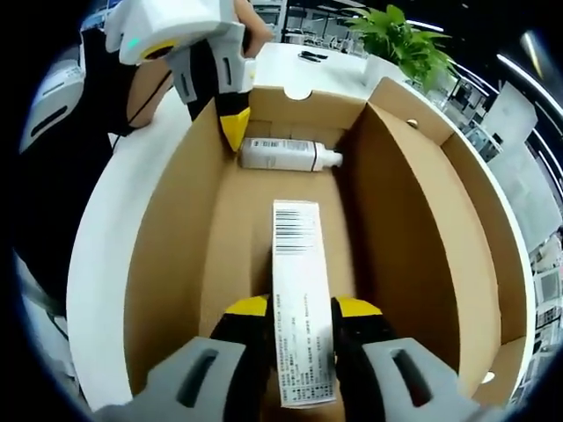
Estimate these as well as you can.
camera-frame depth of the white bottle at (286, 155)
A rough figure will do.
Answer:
19cm.
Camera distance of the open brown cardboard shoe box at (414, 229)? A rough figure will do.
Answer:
11cm.
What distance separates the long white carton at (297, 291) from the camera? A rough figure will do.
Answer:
8cm.
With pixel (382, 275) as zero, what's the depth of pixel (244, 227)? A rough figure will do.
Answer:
3cm.
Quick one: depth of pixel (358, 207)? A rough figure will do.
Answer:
18cm.
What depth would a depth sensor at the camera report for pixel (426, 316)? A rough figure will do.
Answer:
8cm.
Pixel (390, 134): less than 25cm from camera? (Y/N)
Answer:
Y.
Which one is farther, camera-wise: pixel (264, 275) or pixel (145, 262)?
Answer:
Pixel (264, 275).
